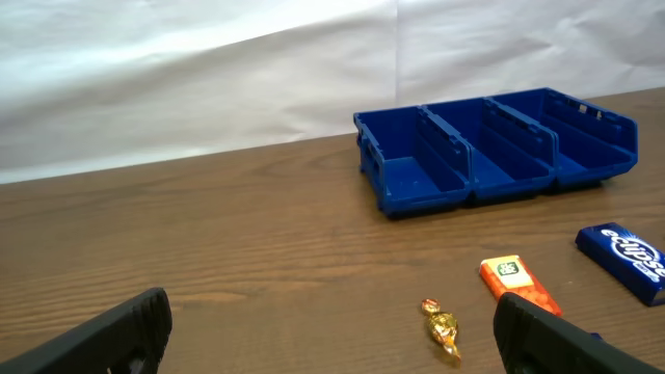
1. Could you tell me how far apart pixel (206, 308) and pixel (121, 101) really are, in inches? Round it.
16 inches
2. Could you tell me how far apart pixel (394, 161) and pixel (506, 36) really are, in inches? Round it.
12 inches
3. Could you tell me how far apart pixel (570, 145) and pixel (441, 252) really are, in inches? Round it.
10 inches
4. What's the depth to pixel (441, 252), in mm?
346 millimeters
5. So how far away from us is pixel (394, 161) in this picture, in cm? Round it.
51 centimeters
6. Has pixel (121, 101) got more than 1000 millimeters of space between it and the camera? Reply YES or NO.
NO
